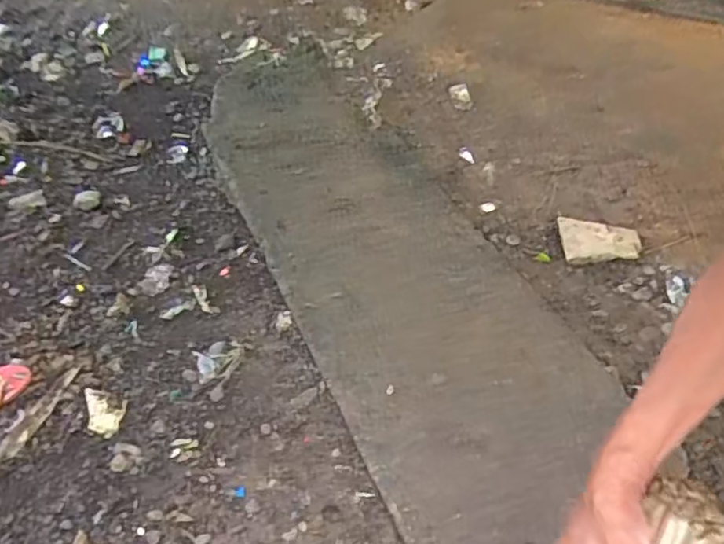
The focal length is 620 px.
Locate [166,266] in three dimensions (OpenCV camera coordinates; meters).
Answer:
(-0.485, -0.013, 1.544)

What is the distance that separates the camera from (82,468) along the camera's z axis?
119.3cm

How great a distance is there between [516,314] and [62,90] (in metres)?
1.68

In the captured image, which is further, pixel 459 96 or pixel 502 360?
pixel 459 96

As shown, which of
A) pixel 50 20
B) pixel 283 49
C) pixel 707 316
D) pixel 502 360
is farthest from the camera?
pixel 50 20

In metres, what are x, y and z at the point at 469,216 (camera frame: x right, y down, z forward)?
(0.280, -0.144, 1.619)

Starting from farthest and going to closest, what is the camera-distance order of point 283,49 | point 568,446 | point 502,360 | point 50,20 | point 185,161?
point 50,20 > point 283,49 > point 185,161 > point 502,360 > point 568,446

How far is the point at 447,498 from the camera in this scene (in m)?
1.10

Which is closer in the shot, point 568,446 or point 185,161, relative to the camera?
point 568,446

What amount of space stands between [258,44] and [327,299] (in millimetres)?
1142

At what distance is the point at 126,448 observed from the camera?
1214 millimetres

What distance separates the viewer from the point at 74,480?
3.869ft

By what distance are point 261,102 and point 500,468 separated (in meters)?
1.29

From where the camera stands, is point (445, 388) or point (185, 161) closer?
point (445, 388)

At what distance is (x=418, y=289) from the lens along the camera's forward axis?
4.704 ft

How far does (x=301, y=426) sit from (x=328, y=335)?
0.21 meters

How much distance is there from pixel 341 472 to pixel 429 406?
0.704ft

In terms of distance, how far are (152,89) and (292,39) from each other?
49.8 cm

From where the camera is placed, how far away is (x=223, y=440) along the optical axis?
48.29 inches

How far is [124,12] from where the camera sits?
2.36 m

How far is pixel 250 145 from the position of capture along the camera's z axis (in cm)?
181.6

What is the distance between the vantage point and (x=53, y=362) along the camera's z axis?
1.35 meters

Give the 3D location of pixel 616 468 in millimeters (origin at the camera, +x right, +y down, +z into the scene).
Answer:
(171, 132, 420)
